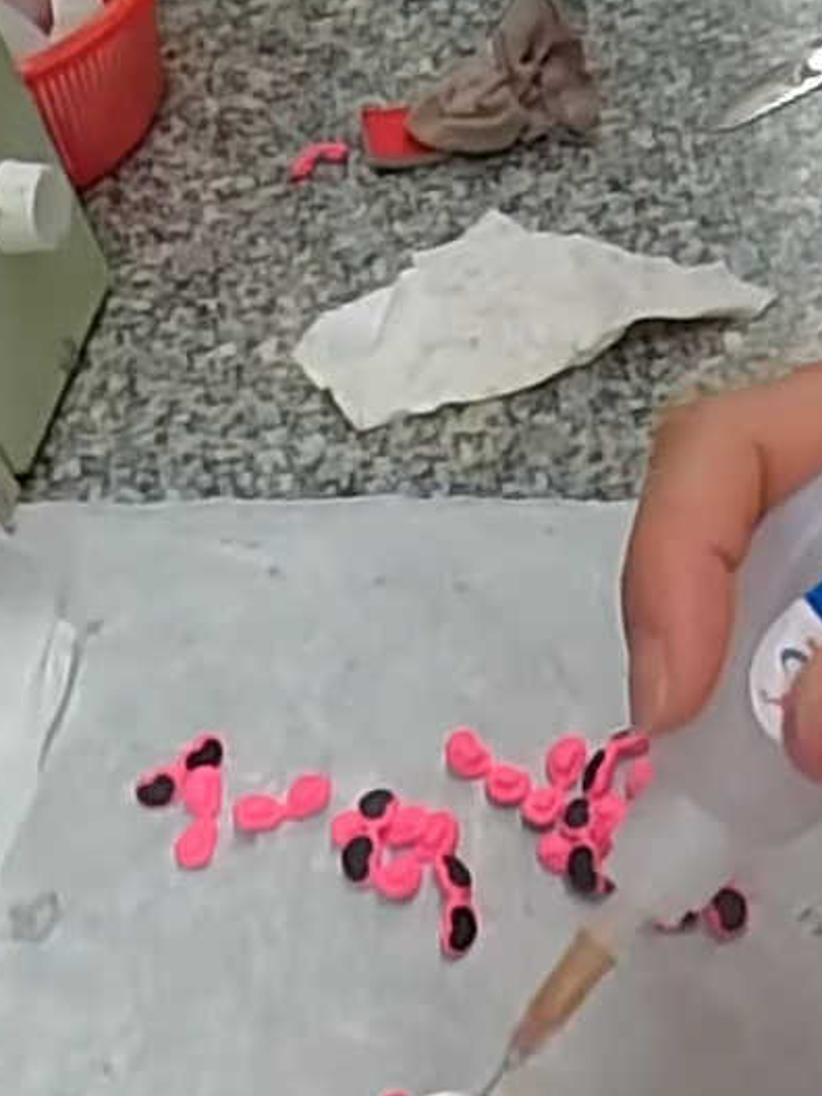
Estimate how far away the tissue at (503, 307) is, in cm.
47.2
